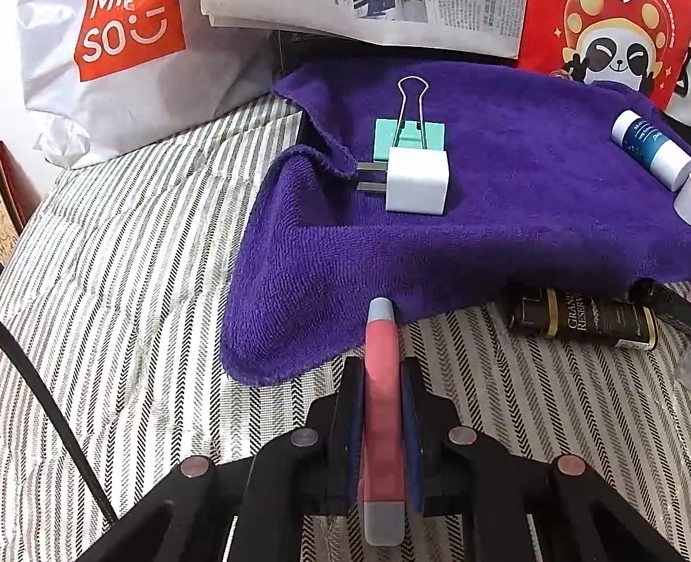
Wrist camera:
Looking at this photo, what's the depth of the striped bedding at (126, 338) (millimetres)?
About 139 millimetres
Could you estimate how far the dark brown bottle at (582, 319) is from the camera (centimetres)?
About 12.0 centimetres
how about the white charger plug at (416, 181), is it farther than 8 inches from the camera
No
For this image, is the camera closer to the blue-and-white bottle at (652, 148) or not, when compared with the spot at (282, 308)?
No
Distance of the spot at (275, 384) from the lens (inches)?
About 4.9 inches
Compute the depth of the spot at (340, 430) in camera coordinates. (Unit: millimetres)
About 82 millimetres
